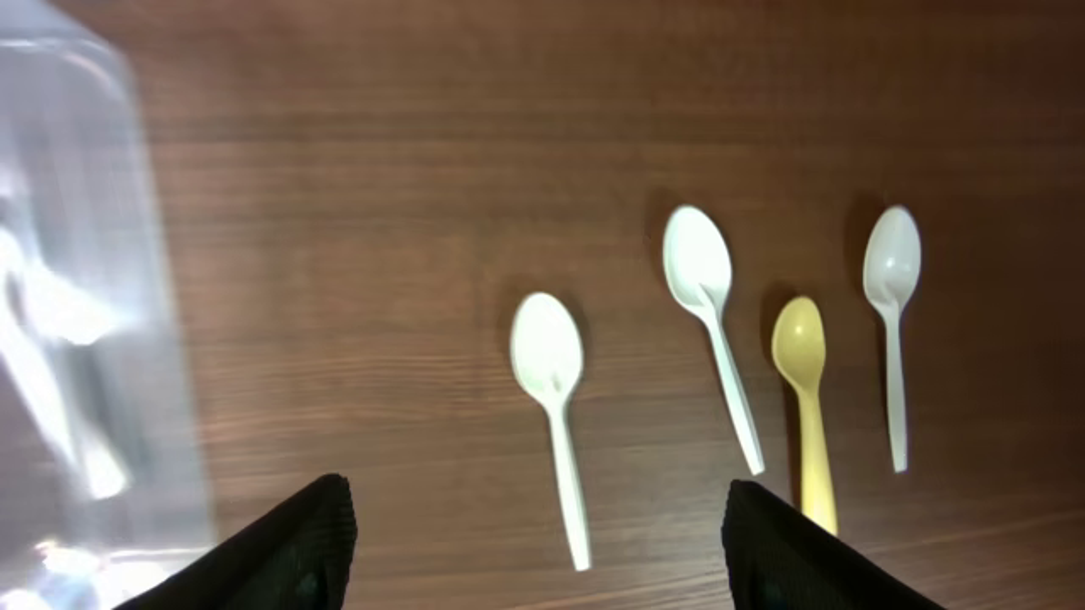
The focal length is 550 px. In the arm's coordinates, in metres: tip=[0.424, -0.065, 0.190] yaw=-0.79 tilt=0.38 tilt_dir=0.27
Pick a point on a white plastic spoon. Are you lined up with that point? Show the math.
White plastic spoon: at (890, 268)
Going straight down, the gripper lands at: (465, 330)
Gap right in the image ≈ 0.247 m
Gap up in the image ≈ 0.034 m
Image right, in the arm's axes = (cos(yaw), sin(yaw)) = (cos(-0.79), sin(-0.79)) = (0.704, -0.710)
Image up, in the arm's axes = (-sin(yaw), cos(yaw)) = (0.710, 0.704)
Move = gap right * image right + gap up * image up = 0.247 * (0.704, -0.710) + 0.034 * (0.710, 0.704) = (0.198, -0.151) m
Goal = tip + move = (0.424, -0.065) + (0.198, -0.151) = (0.622, -0.216) m
Length of the move = sqrt(0.198^2 + (-0.151)^2) = 0.249 m
Lined up (within 0.02 m)? 0.249 >= 0.02, so no
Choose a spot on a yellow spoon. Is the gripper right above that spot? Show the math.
Yellow spoon: at (797, 336)
Going straight down, the gripper lands at: (465, 330)
Gap right in the image ≈ 0.190 m
Gap up in the image ≈ -0.005 m
Image right, in the arm's axes = (cos(yaw), sin(yaw)) = (cos(-0.79), sin(-0.79)) = (0.704, -0.710)
Image up, in the arm's axes = (-sin(yaw), cos(yaw)) = (0.710, 0.704)
Move = gap right * image right + gap up * image up = 0.190 * (0.704, -0.710) + (-0.005) * (0.710, 0.704) = (0.130, -0.138) m
Goal = tip + move = (0.424, -0.065) + (0.130, -0.138) = (0.554, -0.203) m
Length of the move = sqrt(0.130^2 + (-0.138)^2) = 0.190 m
Lined up (within 0.02 m)? 0.190 >= 0.02, so no
